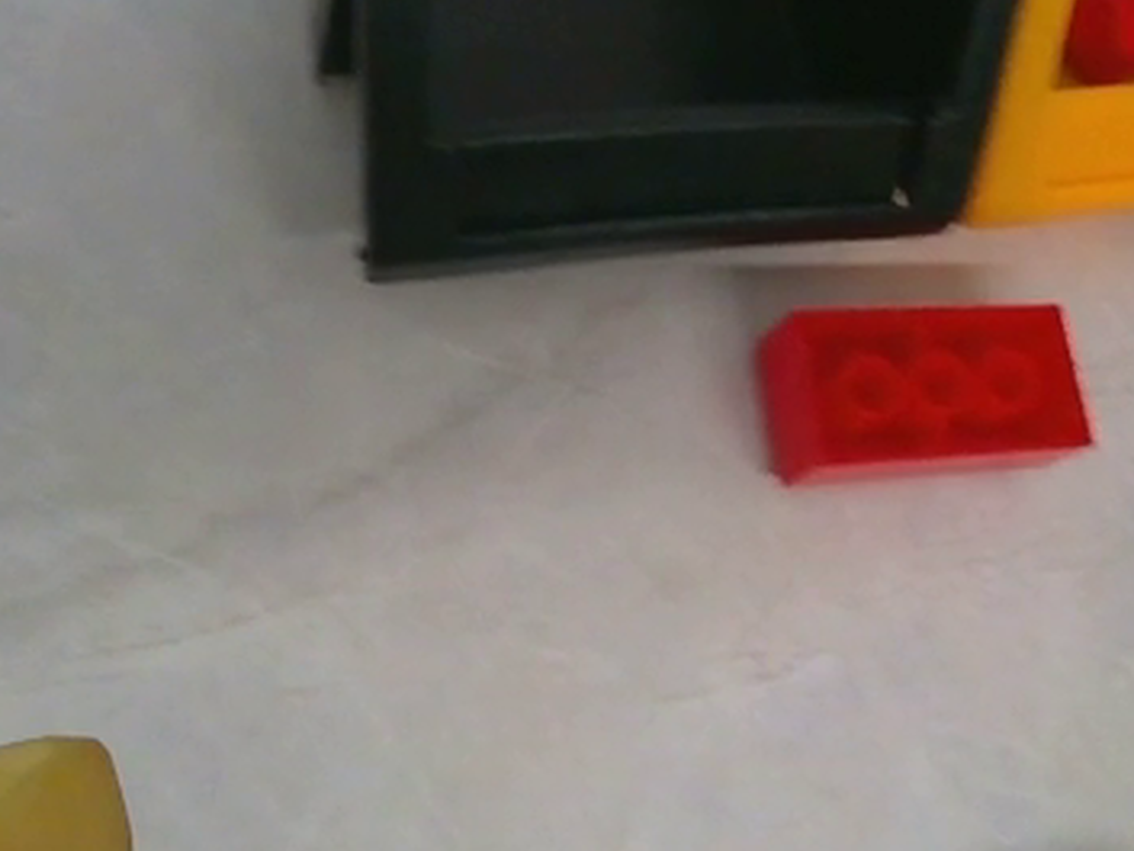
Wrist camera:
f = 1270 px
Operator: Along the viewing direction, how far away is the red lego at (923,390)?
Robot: Around 0.254 m.
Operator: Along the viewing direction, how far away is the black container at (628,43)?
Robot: Around 0.280 m.
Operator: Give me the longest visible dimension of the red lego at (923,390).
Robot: Around 0.067 m.
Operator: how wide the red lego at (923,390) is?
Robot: Around 0.033 m.
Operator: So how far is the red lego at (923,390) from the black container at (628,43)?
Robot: Around 0.100 m.
